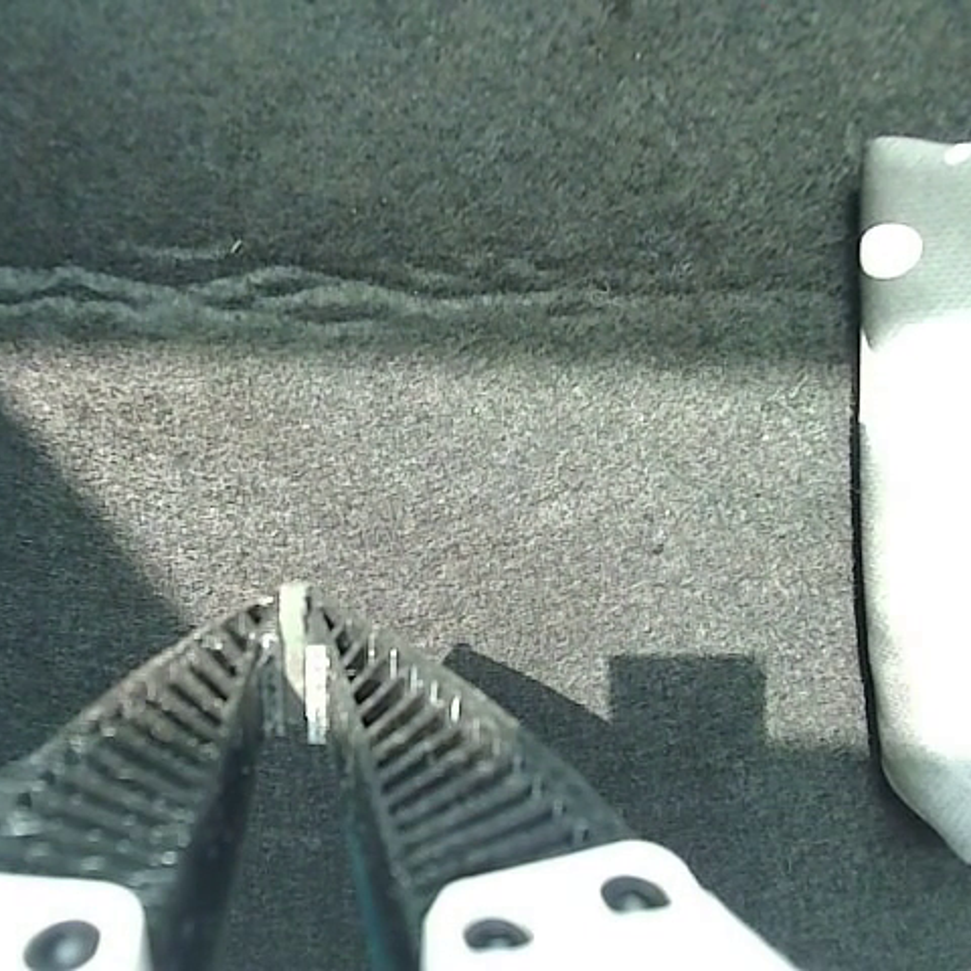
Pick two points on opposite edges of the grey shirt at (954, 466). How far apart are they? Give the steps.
Real size ~ 16.3 cm
Edge pixels: (954, 144), (954, 852)
Size in pixels = 852 - 144 = 708 px
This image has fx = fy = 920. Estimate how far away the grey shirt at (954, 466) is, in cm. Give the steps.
Depth = focal length * real size / size in pixels = 920 * 16.3 / 708 = 21.2 cm
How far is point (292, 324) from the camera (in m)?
0.192
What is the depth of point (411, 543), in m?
0.204
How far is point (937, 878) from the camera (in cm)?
22.5
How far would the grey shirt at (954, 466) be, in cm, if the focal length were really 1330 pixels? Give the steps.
Depth = focal length * real size / size in pixels = 1330 * 16.3 / 708 = 30.6 cm
